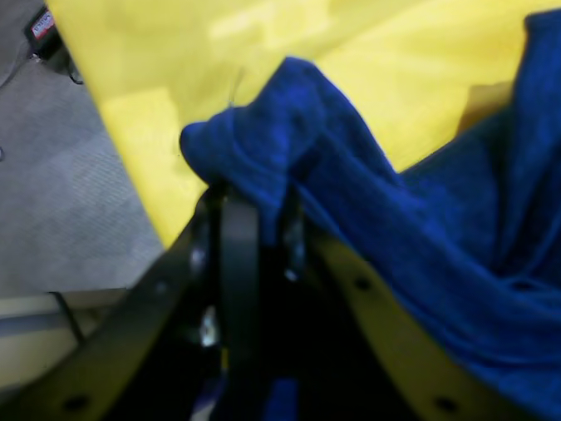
Q1. From the camera, how far is the spot at pixel (226,82)? I need it in inches. No need to be exact. Tell me briefly.
A1. About 7 inches from the camera.

Q2. Judging from the image, how far is the spot at pixel (123,131) from the spot at pixel (224,18)? I need it in inches. No need to be exact. Tell me briefly.
A2. 3 inches

Q3. By what amount is the spot at pixel (66,104) deeper than the spot at pixel (123,131)? I need it in inches. No need to be exact. Tell me briefly.
A3. About 33 inches further away.

Q4. Give the depth of the spot at pixel (224,18) relative to the camera. I need it in inches. No need to be exact. Tell me briefly.
A4. The depth is 7 inches.

Q5. Is the spot at pixel (373,210) nearer to the point the photo was taken from than the spot at pixel (236,32)?
A5. Yep.

